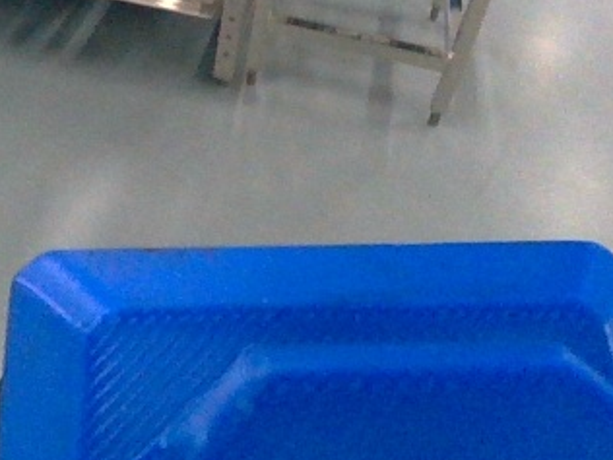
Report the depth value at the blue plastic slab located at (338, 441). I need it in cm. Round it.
It's roughly 7 cm from the lens.
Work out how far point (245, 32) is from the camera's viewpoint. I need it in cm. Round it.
I'd say 193 cm.
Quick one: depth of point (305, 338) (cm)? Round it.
8 cm.
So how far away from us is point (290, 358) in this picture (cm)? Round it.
About 7 cm.
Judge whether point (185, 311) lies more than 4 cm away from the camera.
yes
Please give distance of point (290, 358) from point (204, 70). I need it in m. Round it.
roughly 1.96 m
